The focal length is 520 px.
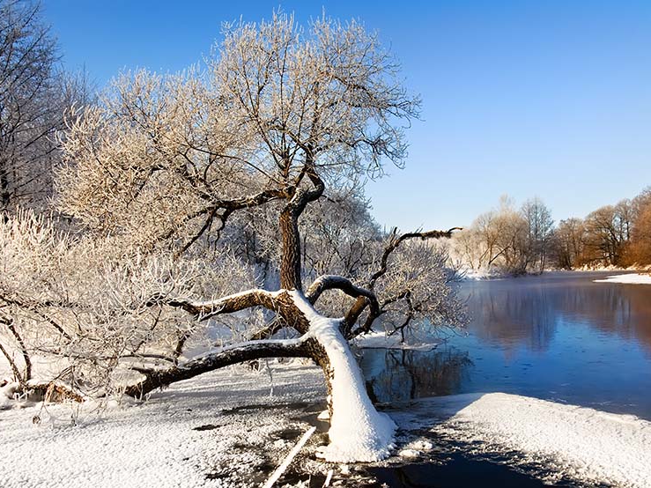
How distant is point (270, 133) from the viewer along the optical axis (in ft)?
34.6

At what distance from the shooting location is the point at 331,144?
10.6 m

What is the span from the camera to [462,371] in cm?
1381

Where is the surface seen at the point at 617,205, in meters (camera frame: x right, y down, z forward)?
(43.17, -5.66, 75.30)

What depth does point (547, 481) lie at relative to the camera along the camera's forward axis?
599 cm

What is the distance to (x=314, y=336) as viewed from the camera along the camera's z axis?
8603 millimetres

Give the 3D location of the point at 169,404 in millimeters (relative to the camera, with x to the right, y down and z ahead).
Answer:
(-2942, 3039, 9893)

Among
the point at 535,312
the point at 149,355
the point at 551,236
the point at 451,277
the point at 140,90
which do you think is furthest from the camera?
the point at 551,236

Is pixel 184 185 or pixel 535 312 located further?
pixel 535 312

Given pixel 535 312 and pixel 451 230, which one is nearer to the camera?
pixel 451 230

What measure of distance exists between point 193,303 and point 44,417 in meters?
2.91

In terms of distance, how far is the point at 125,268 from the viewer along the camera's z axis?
881 cm

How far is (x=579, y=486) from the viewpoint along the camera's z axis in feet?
18.9

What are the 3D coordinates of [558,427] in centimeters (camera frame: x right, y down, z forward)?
(350, 275, 767)

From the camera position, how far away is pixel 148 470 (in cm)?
648

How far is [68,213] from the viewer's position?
411 inches

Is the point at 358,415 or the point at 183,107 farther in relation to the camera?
the point at 183,107

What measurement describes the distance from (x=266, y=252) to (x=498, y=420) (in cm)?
1164

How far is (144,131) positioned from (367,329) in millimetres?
7415

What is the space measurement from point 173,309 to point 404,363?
29.2 ft

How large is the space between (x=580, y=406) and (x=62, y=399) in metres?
9.36

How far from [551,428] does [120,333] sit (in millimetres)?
6603

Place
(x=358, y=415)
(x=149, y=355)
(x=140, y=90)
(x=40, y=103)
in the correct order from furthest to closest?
1. (x=40, y=103)
2. (x=140, y=90)
3. (x=149, y=355)
4. (x=358, y=415)
